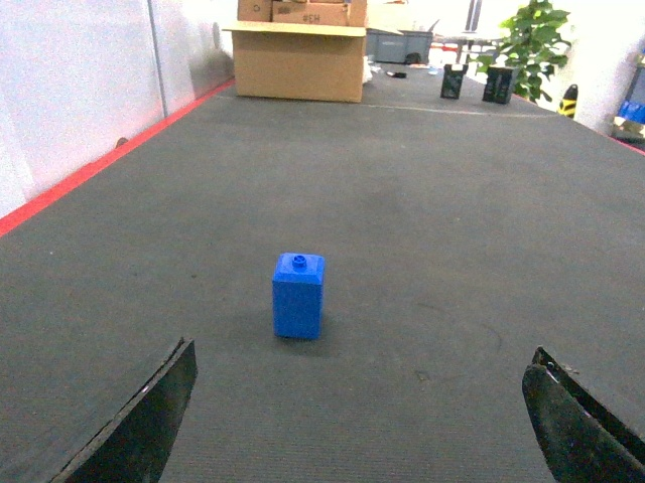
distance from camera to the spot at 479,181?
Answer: 0.817 m
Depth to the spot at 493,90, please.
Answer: 1.603 m
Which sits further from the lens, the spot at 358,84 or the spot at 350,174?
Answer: The spot at 358,84
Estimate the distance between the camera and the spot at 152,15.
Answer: 1.052 m
